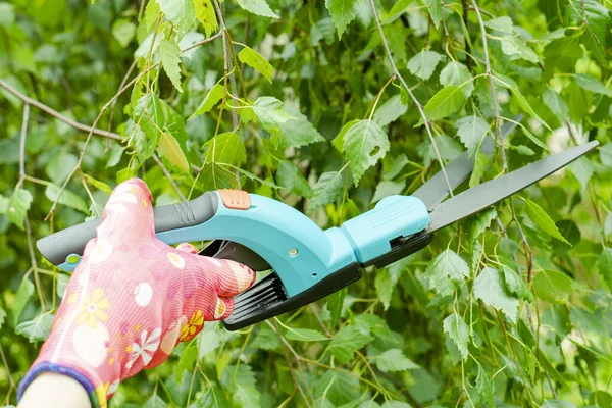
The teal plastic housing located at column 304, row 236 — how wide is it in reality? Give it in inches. 1.8in
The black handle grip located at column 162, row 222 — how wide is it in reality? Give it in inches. 1.3in
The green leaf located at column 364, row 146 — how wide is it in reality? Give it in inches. 1.1in
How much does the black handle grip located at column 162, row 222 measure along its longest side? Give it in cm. 10.4cm
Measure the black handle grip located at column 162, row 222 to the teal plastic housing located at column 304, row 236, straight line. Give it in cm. 8.5cm
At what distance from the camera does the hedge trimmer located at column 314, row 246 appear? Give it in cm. 65.1cm
